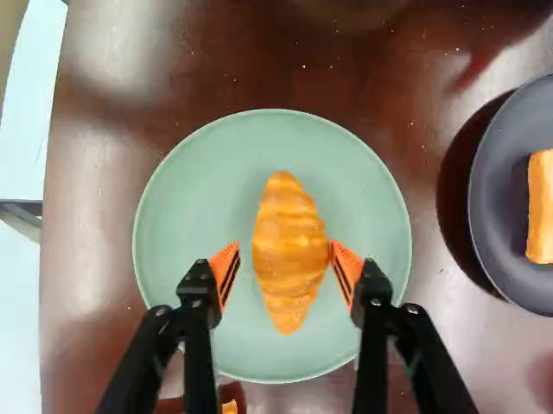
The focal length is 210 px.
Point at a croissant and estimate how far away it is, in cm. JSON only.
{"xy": [290, 245], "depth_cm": 15.7}
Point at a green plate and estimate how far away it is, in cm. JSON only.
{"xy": [200, 197], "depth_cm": 18.9}
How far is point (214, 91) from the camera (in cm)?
18.9
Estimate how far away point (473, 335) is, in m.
0.215
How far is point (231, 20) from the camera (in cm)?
18.4
